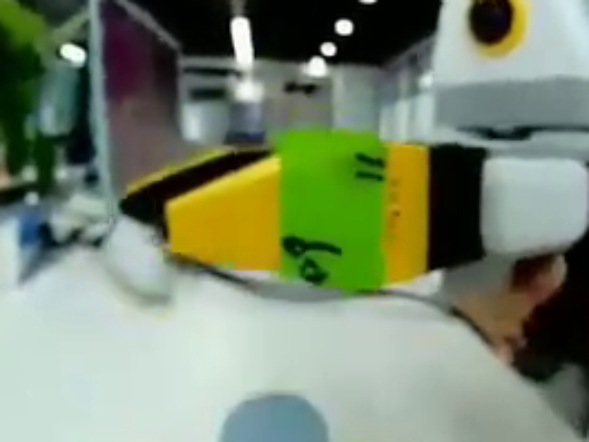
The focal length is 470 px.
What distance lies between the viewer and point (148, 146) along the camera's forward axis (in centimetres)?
52.8

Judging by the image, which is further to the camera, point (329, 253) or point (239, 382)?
point (239, 382)

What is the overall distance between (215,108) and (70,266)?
593.4 centimetres

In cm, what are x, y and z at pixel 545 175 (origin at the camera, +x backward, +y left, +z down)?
(-10.6, -6.2, -1.2)

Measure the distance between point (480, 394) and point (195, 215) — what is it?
0.598 ft

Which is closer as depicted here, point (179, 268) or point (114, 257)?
point (114, 257)

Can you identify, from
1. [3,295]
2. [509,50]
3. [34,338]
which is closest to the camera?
[509,50]

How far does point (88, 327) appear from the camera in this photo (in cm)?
25.2

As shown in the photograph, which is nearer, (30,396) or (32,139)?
(30,396)

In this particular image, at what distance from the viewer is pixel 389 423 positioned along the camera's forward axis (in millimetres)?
184

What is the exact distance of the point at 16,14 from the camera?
0.324 m

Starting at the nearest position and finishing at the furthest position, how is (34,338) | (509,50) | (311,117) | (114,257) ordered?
(509,50) → (34,338) → (114,257) → (311,117)

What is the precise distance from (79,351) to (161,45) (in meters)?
0.517

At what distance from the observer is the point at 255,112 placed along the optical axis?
19.925 feet

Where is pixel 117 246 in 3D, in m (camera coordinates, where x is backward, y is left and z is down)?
(-0.328, 0.128, 0.018)

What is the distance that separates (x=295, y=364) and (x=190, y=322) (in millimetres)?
77

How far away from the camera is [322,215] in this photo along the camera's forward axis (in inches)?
3.62

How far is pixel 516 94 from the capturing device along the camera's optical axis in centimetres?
14.9

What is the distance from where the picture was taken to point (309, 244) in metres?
0.092

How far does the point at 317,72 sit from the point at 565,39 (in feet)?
20.090

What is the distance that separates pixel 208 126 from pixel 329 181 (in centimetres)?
622.3

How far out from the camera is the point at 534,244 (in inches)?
4.17

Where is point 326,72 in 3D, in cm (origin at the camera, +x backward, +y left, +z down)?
(-597.0, -42.8, -191.7)
